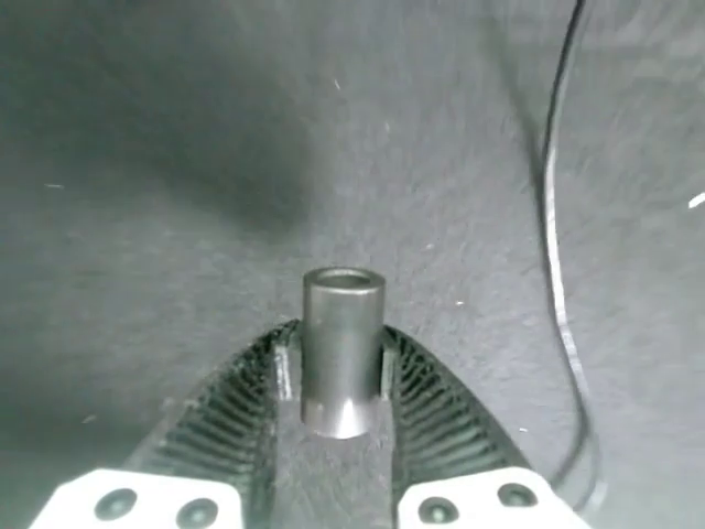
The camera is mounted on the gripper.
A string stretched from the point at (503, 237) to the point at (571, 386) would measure 63 mm.
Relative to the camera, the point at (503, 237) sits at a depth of 171 mm.
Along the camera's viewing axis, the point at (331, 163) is 163 mm out.
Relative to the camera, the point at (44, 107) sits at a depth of 156 mm.
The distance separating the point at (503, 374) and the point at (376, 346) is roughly 83 mm.
